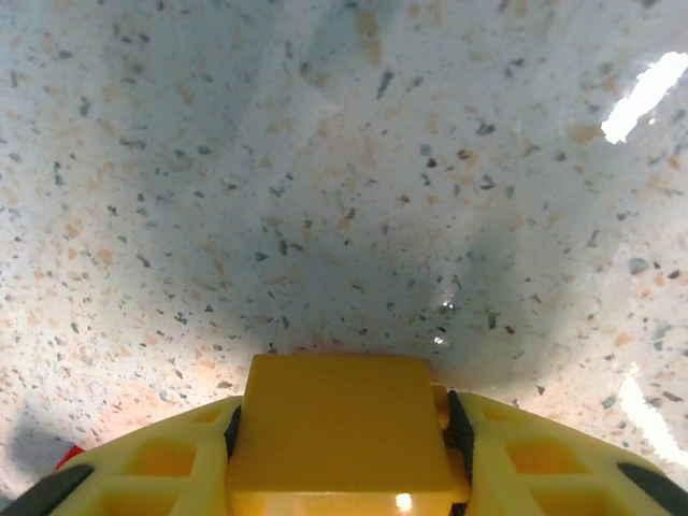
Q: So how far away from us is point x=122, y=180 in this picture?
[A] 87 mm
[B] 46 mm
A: A
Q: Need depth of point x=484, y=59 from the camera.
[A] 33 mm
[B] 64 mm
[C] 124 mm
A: B
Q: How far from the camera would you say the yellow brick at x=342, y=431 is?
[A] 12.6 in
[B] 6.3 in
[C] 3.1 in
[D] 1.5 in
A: C
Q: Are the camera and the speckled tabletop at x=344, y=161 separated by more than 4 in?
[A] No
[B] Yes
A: A
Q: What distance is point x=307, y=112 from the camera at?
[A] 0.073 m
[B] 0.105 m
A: A
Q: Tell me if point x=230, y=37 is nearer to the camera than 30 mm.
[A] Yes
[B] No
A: B
